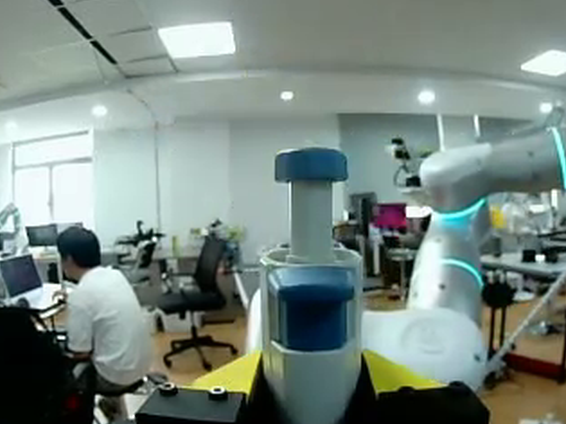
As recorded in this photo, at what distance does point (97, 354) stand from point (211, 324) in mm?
2296

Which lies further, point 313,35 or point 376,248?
point 376,248

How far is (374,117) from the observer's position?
220.65 inches

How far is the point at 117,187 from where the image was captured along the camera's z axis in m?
5.040

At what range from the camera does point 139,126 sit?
16.764 ft

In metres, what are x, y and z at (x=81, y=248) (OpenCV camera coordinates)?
(-0.990, 0.180, 1.685)

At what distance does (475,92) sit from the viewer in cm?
435.4

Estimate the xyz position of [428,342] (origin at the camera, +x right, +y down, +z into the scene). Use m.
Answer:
(0.111, 0.101, 0.268)

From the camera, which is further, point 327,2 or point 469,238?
point 327,2

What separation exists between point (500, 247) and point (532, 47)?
3022 millimetres

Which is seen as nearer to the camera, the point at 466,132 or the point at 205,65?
the point at 205,65

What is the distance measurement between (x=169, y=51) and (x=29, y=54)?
129.9 cm

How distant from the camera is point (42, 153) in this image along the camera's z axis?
5.094 metres

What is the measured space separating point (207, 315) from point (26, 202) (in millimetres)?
3698

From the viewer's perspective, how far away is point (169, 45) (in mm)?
2927

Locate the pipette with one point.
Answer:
(309, 282)

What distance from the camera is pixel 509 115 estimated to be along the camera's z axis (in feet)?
18.107

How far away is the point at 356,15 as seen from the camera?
2675 millimetres
